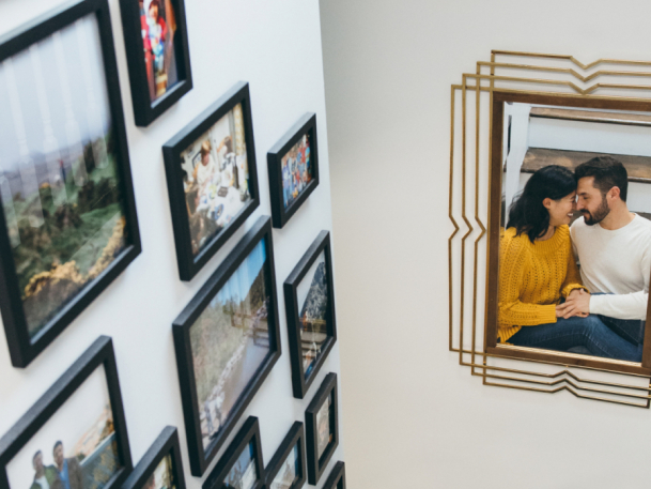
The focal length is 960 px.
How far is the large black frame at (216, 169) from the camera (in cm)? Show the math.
Endpoints: (243, 82), (186, 280)
Physical span: about 37.5 cm
Span in pixels = sqrt((243 - 186)^2 + (280 - 82)^2) = 206 px
Distance = focal length * physical span / span in pixels = 960 * 37.5 / 206 = 174.8 cm
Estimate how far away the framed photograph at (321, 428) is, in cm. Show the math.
Endpoints: (333, 372), (310, 483)
Physical span: about 32.7 cm
Span in pixels = sqrt((333 - 310)^2 + (483 - 372)^2) = 113 px
Distance = focal length * physical span / span in pixels = 960 * 32.7 / 113 = 277.8 cm
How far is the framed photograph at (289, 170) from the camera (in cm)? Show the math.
Endpoints: (314, 114), (275, 227)
Physical span: about 28.4 cm
Span in pixels = sqrt((314 - 275)^2 + (227 - 114)^2) = 120 px
Distance = focal length * physical span / span in pixels = 960 * 28.4 / 120 = 227.2 cm
